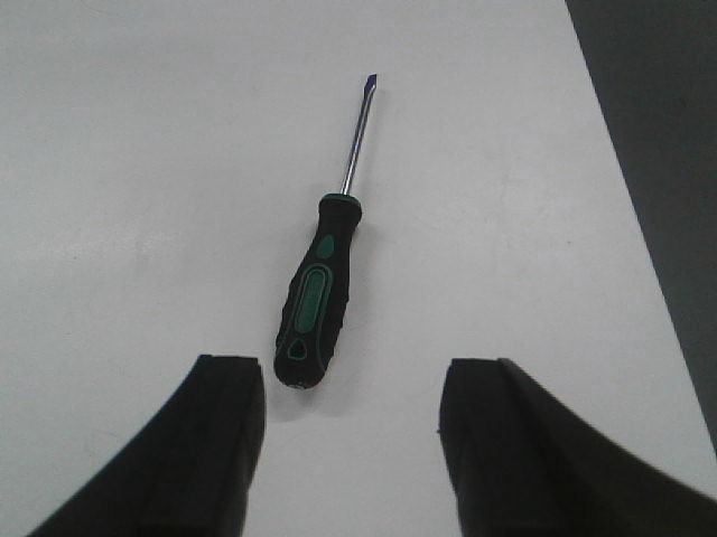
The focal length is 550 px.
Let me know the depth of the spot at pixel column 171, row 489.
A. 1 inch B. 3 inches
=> B. 3 inches
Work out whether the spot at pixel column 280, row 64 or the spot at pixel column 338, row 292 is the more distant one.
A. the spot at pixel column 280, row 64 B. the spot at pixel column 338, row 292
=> A. the spot at pixel column 280, row 64
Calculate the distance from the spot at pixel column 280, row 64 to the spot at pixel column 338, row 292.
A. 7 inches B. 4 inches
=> A. 7 inches
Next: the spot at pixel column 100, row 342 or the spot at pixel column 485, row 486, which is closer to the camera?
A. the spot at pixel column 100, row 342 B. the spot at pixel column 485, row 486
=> B. the spot at pixel column 485, row 486
